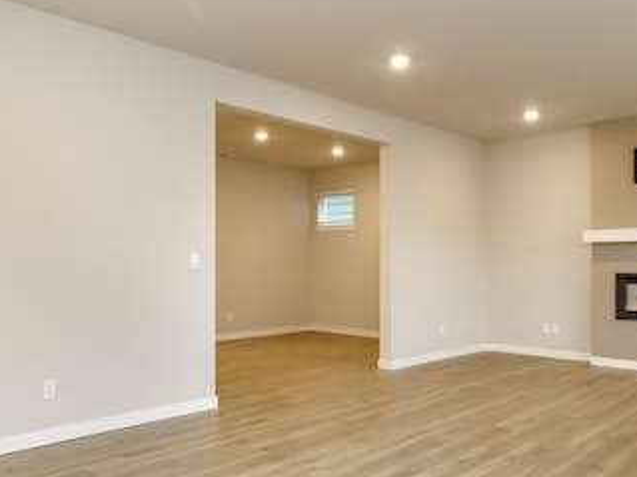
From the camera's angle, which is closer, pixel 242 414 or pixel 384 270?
pixel 242 414

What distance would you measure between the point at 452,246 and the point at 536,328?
150 cm

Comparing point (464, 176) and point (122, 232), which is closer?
point (122, 232)

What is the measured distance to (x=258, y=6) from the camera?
380 centimetres

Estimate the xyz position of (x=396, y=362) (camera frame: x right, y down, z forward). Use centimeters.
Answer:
(88, 138, 632)

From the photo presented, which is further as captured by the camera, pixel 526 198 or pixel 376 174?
pixel 376 174

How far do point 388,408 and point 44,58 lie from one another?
3537 millimetres

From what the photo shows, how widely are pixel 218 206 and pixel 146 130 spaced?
465 cm

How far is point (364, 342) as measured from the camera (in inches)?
342

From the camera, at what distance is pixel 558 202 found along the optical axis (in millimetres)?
7074

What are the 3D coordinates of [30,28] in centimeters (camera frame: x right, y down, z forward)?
(-183, -134, 391)

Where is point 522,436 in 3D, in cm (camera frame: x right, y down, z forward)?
(140, 135, 383)

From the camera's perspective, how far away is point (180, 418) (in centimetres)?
441

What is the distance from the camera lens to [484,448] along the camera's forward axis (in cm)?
360

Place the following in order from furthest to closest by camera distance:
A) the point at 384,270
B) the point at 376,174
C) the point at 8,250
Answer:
1. the point at 376,174
2. the point at 384,270
3. the point at 8,250

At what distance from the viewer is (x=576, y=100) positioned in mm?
5808

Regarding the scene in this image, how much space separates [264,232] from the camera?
379 inches

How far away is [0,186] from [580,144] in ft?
20.0

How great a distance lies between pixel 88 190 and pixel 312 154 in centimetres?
510

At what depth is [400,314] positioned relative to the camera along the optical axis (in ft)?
21.0

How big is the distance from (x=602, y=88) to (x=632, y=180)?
1.46 m

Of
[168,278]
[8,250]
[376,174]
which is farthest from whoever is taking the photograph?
[376,174]

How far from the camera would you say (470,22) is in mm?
4003
